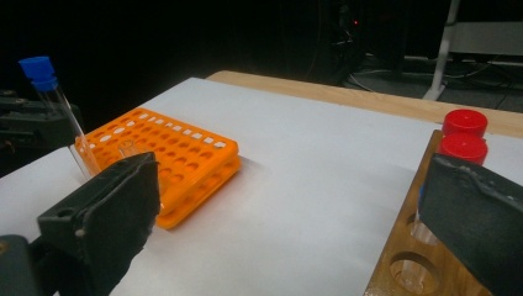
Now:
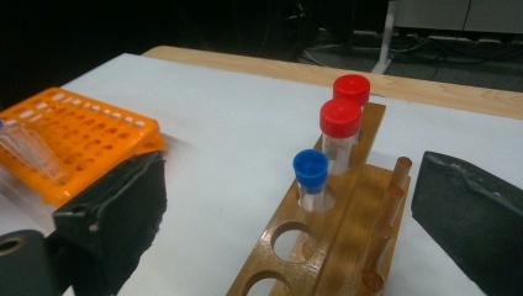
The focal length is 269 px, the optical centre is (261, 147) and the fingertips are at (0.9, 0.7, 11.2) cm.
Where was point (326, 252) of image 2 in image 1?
[451, 287]
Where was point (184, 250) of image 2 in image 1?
[265, 270]
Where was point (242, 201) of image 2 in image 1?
[320, 225]
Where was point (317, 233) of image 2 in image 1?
[438, 266]
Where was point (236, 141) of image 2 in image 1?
[308, 164]
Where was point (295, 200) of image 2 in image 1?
[405, 229]
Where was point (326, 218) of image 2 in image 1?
[444, 250]
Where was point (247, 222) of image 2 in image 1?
[327, 246]
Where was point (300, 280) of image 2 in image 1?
out of view
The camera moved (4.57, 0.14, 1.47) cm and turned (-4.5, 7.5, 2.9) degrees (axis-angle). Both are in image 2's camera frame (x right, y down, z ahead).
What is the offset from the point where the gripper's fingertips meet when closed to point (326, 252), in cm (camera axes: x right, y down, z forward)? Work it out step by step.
Match in image 1: (451, 287)
Lens distortion: small
Corrected for the turn = (451, 287) rotated by (4.5, -7.5, -2.9) degrees = (403, 244)
Disparity in x = 403 − 326 = 77 px
Pixels from centre = 403 − 261 = 142 px
Depth = (focal length × move right − pixels from centre × move ahead) ÷ disparity = (269 × 4.57 − 142 × 1.47) ÷ 77 = (1229.33 − 208.74) ÷ 77 = 1020.59 ÷ 77 = 13.3 cm
Right of the camera = (x − centre x) × depth ÷ focal length = (326 − 261) × 13.3 ÷ 269 = 3.2 cm
Down from the camera = (y − centre y) × depth ÷ focal length = (252 − 147) × 13.3 ÷ 269 = 5.2 cm
From the fingertips = (right, down, depth) − fingertips = (3.2, 5.2, 13.3) − (0.9, 0.7, 11.2) = (2.3, 4.5, 2.1) cm
Would closing now pinch that exact spot? no
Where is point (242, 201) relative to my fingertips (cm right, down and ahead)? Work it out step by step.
Match in image 1: (320, 225)
Lens distortion: small
Corrected for the turn = (320, 225) rotated by (4.5, -7.5, -2.9) degrees = (286, 199)
Disparity in x = 286 − 242 = 44 px
Pixels from centre = 286 − 261 = 25 px
Depth = (focal length × move right − pixels from centre × move ahead) ÷ disparity = (269 × 4.57 − 25 × 1.47) ÷ 44 = (1229.33 − 36.75) ÷ 44 = 1192.58 ÷ 44 = 27.1 cm
Right of the camera = (x − centre x) × depth ÷ focal length = (242 − 261) × 27.1 ÷ 269 = -1.9 cm
Down from the camera = (y − centre y) × depth ÷ focal length = (201 − 147) × 27.1 ÷ 269 = 5.4 cm
From the fingertips = (right, down, depth) − fingertips = (-1.9, 5.4, 27.1) − (0.9, 0.7, 11.2) = (-2.8, 4.7, 15.9) cm
Would closing now pinch that exact spot? no
